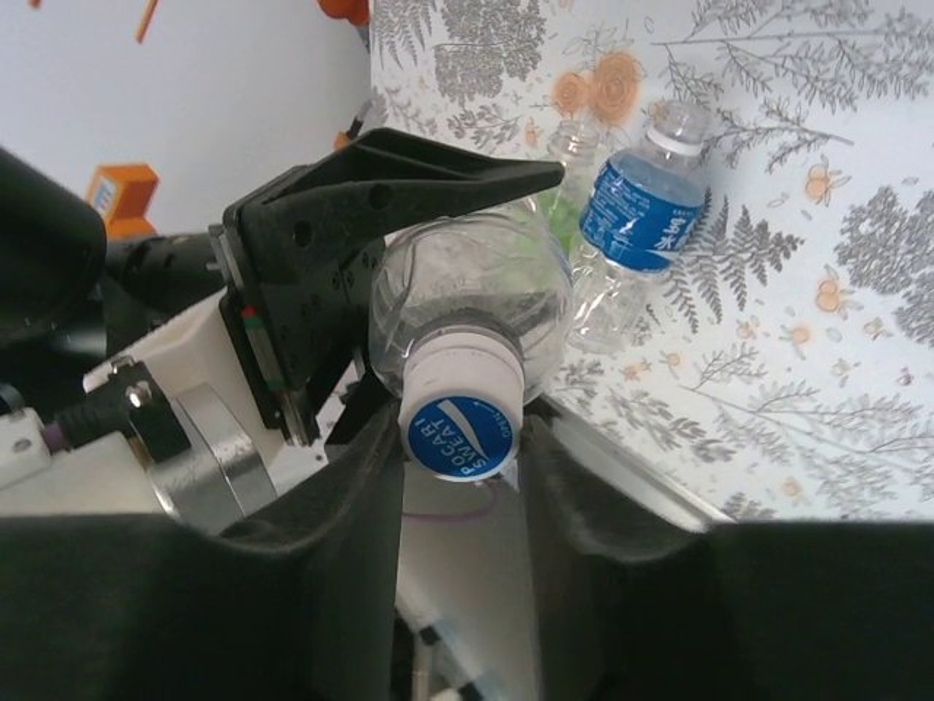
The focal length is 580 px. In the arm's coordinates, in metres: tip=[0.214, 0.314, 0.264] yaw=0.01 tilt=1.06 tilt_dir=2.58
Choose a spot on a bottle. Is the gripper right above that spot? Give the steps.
Bottle: at (472, 291)
Where the gripper would land: (893, 285)
Gap right in the picture ≈ -0.027 m
Gap up in the picture ≈ 0.025 m
Picture right, in the arm's axes = (cos(yaw), sin(yaw)) = (cos(0.01), sin(0.01)) = (1.000, 0.010)
Picture up, in the arm's axes = (-sin(yaw), cos(yaw)) = (-0.010, 1.000)
Move = gap right × picture right + gap up × picture up = -0.027 × (1.000, 0.010) + 0.025 × (-0.010, 1.000) = (-0.027, 0.025) m
New position = tip + move = (0.214, 0.314) + (-0.027, 0.025) = (0.187, 0.339) m
Distance to move = √((-0.027)² + 0.025²) = 0.037 m
Lined up (within 0.02 m)? 0.037 ≥ 0.02, so no
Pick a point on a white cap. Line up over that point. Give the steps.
White cap: at (464, 378)
Where the gripper would land: (893, 285)
Gap right in the picture ≈ 0.009 m, ignoring height (the point only appears left of the landing spot because of the viewpoint)
Gap up in the picture ≈ 0.017 m, ignoring height (the point only appears below the landing spot because of the viewpoint)
Picture right, in the arm's axes = (cos(yaw), sin(yaw)) = (cos(0.01), sin(0.01)) = (1.000, 0.010)
Picture up, in the arm's axes = (-sin(yaw), cos(yaw)) = (-0.010, 1.000)
Move = gap right × picture right + gap up × picture up = 0.009 × (1.000, 0.010) + 0.017 × (-0.010, 1.000) = (0.009, 0.017) m
New position = tip + move = (0.214, 0.314) + (0.009, 0.017) = (0.223, 0.331) m
Distance to move = √(0.009² + 0.017²) = 0.019 m
Lined up to begin with (within 0.02 m)? 0.019 < 0.02, so yes
